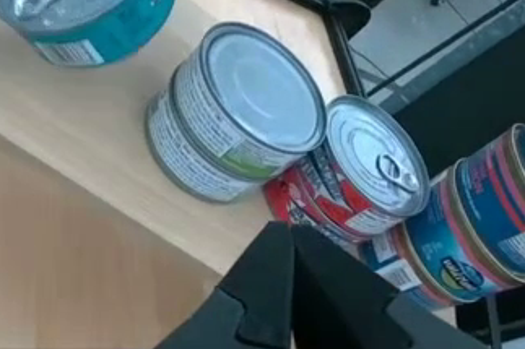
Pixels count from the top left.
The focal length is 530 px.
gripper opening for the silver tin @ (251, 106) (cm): 7.5
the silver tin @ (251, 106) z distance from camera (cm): 26.6
